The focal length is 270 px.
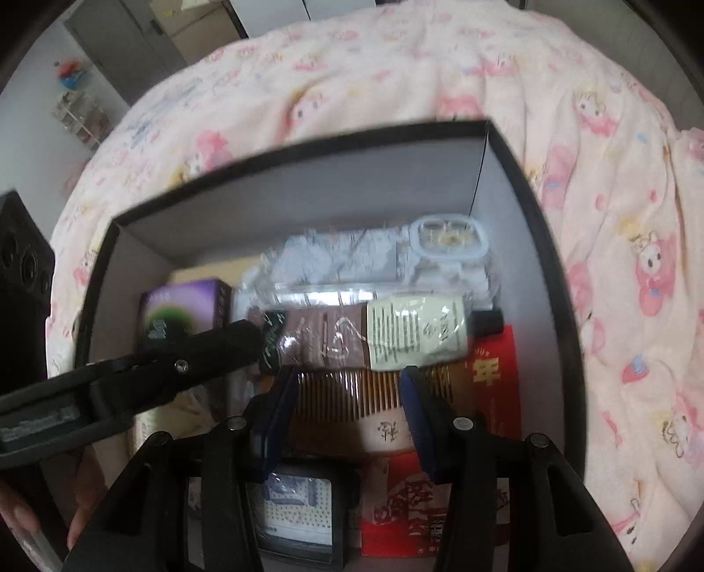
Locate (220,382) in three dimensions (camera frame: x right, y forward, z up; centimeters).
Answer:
(-8.4, 16.0, -5.4)

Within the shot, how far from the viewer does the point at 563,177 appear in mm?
160

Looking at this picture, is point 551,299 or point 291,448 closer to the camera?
point 551,299

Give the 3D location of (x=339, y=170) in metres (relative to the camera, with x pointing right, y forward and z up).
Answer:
(-0.005, 0.148, 0.077)

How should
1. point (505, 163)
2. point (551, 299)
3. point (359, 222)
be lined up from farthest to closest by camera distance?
point (359, 222) → point (505, 163) → point (551, 299)

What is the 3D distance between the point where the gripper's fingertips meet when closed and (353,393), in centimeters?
1.4

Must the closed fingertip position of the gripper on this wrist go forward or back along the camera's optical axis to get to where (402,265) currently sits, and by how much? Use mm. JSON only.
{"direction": "forward", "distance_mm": 31}

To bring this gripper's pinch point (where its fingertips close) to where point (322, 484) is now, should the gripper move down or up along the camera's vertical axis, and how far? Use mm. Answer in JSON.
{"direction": "down", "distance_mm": 68}

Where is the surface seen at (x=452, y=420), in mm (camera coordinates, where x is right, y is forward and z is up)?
(34, 79, -39)

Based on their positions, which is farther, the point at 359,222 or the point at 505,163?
the point at 359,222

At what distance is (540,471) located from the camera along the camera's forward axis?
0.049 meters

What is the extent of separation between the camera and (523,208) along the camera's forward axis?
0.328ft

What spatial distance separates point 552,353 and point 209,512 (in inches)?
4.97

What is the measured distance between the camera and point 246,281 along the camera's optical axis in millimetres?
189

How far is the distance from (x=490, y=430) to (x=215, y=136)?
38.0cm

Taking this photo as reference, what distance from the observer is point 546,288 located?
0.293 feet

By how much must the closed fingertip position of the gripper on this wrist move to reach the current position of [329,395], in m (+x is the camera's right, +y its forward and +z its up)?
(-0.011, 0.009, -0.014)

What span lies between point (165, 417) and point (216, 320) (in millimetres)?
86

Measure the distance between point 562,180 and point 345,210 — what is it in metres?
0.190

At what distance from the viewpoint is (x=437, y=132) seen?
12.0 cm

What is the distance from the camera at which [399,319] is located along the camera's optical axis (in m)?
0.129

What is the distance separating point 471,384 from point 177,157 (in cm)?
39.9

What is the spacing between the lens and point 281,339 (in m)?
0.146

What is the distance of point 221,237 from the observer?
7.95 inches

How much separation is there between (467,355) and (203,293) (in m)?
0.180

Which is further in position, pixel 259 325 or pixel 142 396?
pixel 259 325

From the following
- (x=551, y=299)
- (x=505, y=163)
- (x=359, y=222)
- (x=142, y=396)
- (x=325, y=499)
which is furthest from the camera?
(x=359, y=222)
